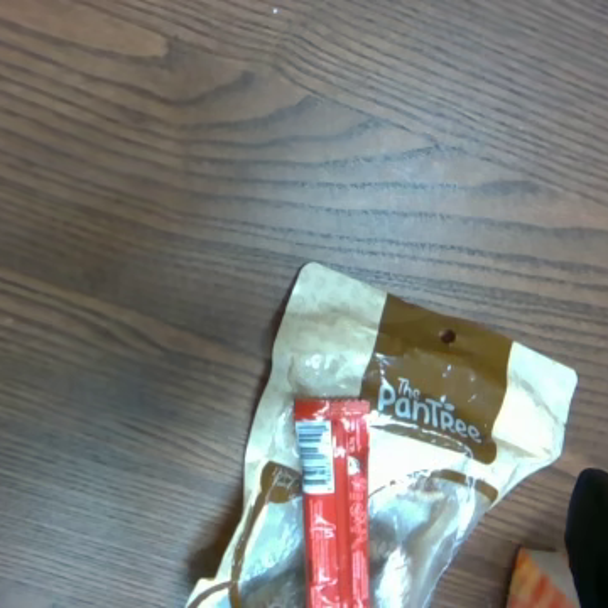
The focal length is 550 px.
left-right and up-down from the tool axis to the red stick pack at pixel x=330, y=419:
1 inch to the right / 3 inches down.
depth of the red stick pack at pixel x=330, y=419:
10 inches.
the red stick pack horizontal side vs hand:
Right.
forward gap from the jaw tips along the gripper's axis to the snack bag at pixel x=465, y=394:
6 inches.
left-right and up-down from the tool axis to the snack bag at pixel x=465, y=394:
Shift 4 inches to the right and 3 inches down.
